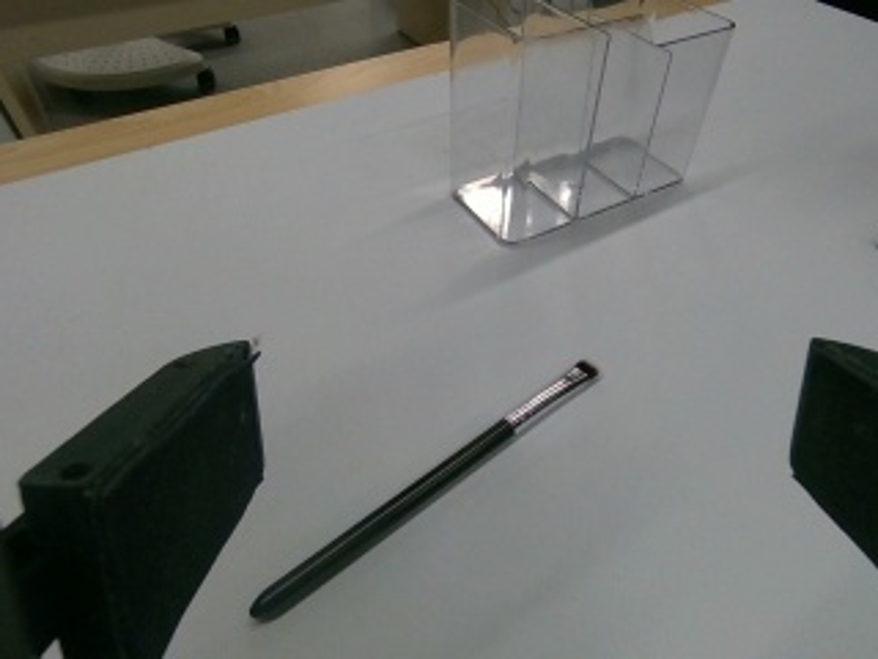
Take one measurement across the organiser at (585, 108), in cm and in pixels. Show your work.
Physical size ≈ 13.2 cm
Edges: (451, 122), (701, 122)
Size in pixels = 701 − 451 = 250 px
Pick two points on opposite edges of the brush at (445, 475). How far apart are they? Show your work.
Physical size ≈ 14.9 cm
Edges: (251, 617), (593, 368)
Size in pixels = √((593 − 251)² + (617 − 368)²) = 423 px
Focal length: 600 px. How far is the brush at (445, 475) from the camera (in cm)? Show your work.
Depth = focal length × physical size ÷ size in pixels = 600 × 14.9 ÷ 423 = 21.1 cm
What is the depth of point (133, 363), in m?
0.24
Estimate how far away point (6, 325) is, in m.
0.26
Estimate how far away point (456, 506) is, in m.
0.20
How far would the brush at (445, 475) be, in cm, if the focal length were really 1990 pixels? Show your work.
Depth = focal length × physical size ÷ size in pixels = 1990 × 14.9 ÷ 423 = 70.1 cm
